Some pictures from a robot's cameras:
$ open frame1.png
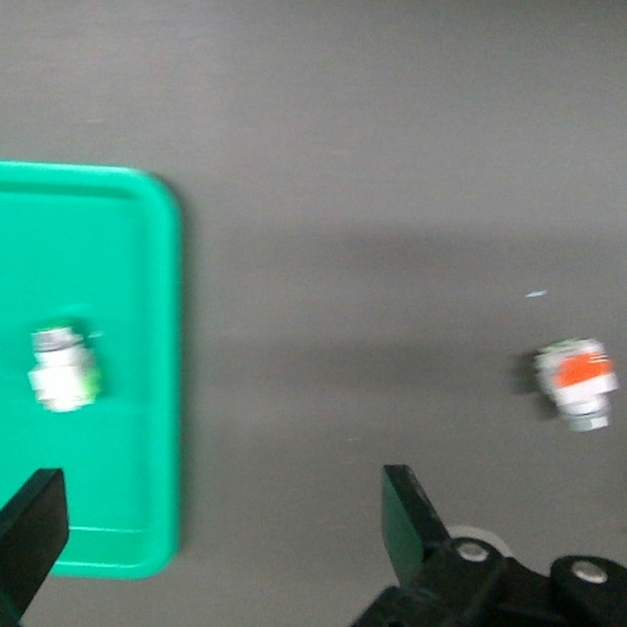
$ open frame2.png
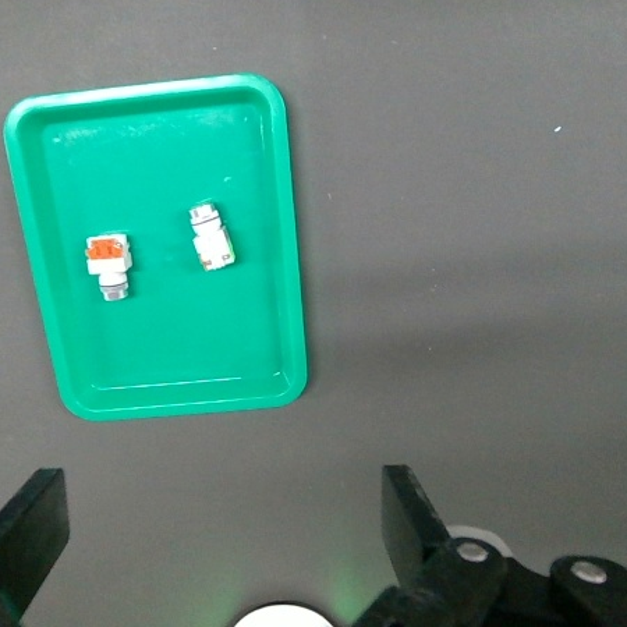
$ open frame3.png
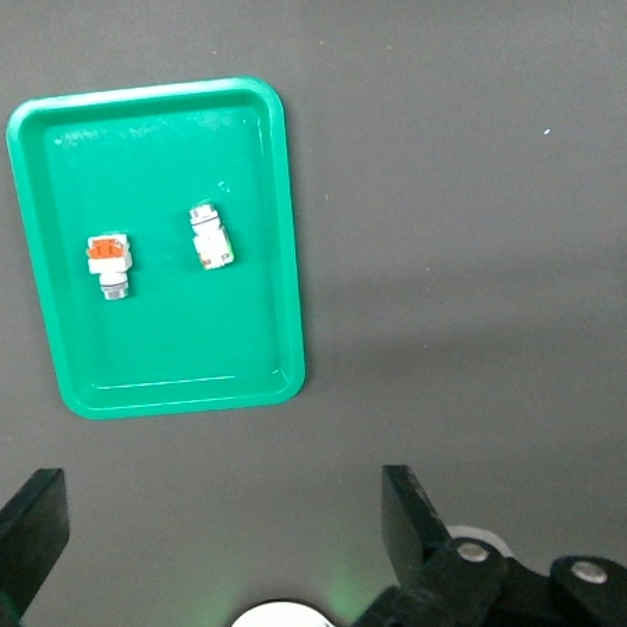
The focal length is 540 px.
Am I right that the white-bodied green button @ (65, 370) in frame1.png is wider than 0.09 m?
No.

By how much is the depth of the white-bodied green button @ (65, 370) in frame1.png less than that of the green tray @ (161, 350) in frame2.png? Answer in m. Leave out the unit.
0.203

